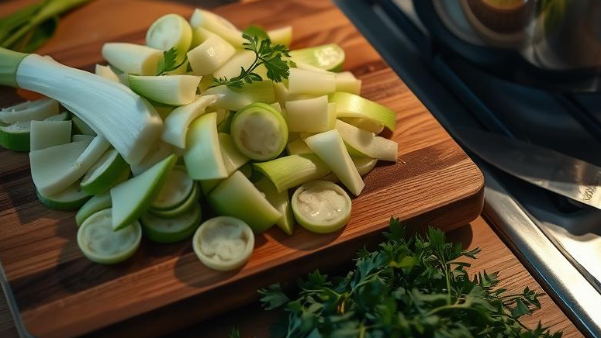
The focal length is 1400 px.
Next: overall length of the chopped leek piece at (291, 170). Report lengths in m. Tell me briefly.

Somewhere around 0.041 m.

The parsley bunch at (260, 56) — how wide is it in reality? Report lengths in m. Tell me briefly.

Somewhere near 0.036 m.

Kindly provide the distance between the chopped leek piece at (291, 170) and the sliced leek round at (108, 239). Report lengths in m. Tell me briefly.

approx 0.110 m

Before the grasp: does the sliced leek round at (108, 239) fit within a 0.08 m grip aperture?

yes

